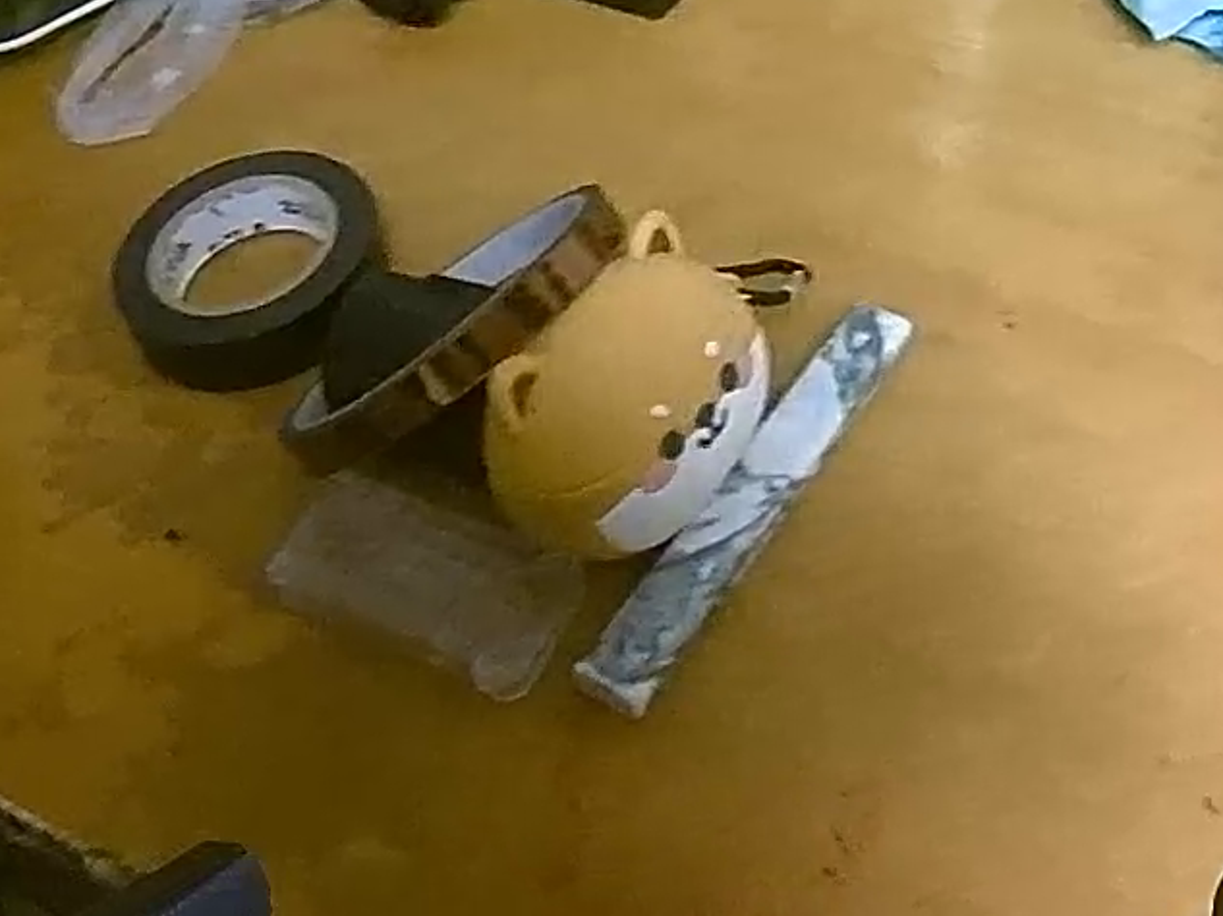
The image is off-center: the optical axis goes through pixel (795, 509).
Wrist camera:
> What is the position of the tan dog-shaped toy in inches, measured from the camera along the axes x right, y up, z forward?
(-0.9, 0.8, 11.2)
